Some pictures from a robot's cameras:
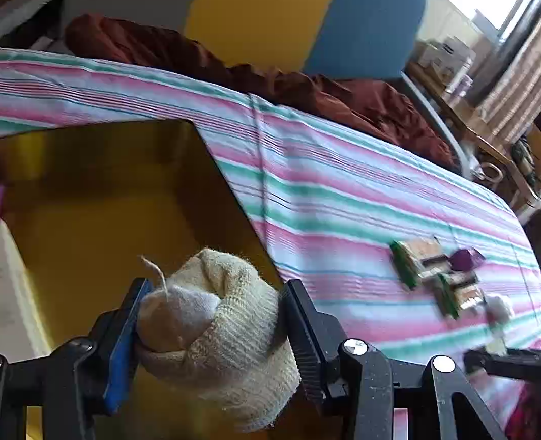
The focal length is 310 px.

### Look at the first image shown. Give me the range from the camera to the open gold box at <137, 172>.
Maybe 0.257 meters.

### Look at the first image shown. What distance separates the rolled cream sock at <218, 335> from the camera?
I'd say 0.085 meters.

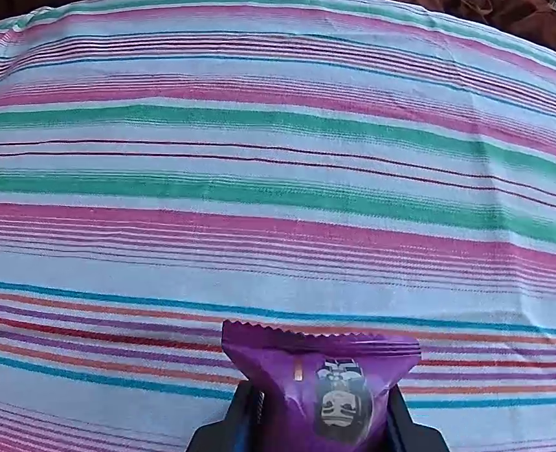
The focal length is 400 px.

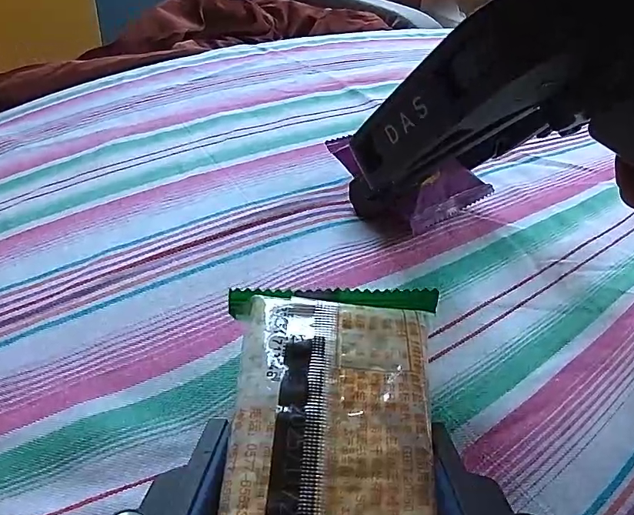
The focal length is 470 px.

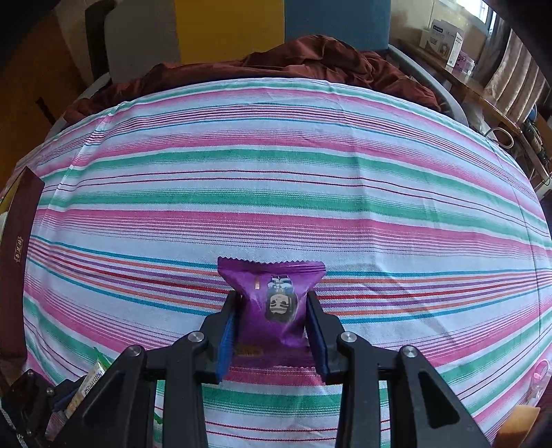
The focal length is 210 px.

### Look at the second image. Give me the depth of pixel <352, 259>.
Roughly 0.152 meters from the viewpoint.

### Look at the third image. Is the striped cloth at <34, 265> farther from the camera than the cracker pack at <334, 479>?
yes

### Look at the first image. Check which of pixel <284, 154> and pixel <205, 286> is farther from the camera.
I'd go with pixel <284, 154>.

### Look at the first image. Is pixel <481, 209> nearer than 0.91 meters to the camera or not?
yes

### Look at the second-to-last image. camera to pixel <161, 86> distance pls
Roughly 0.338 meters from the viewpoint.

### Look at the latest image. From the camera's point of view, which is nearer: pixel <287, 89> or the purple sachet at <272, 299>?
The closer one is the purple sachet at <272, 299>.

